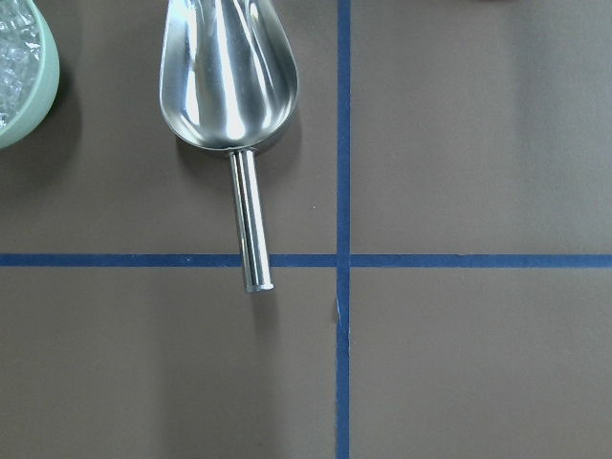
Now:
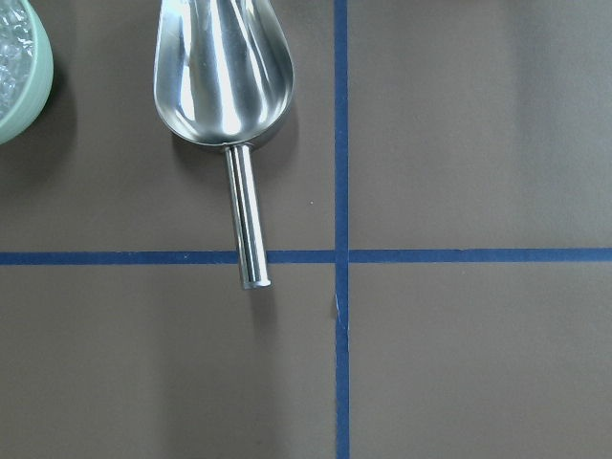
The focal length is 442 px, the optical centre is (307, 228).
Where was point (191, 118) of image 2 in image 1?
[196, 122]
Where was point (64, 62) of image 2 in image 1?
[70, 65]
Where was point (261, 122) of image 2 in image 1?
[265, 128]
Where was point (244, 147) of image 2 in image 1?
[248, 152]
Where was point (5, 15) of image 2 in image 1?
[12, 19]
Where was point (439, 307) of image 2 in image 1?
[439, 311]
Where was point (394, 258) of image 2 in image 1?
[395, 263]
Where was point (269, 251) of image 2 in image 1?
[271, 255]
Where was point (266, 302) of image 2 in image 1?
[267, 305]
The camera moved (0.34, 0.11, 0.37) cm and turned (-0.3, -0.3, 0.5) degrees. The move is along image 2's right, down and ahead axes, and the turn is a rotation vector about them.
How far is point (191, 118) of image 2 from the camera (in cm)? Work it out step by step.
Same point in image 1: (196, 122)
Lens distortion: small
Without the rotation = (196, 122) rotated by (0.3, 0.3, -0.5) degrees = (197, 121)
Shift in x = 197 − 191 = 6 px, too small to triangulate
Estimated depth ≈ 31.2 cm
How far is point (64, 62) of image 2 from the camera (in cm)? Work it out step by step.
Same point in image 1: (70, 65)
Lens distortion: small
Without the rotation = (70, 65) rotated by (0.3, 0.3, -0.5) degrees = (71, 65)
Shift in x = 71 − 64 = 7 px, too small to triangulate
Estimated depth ≈ 34.4 cm
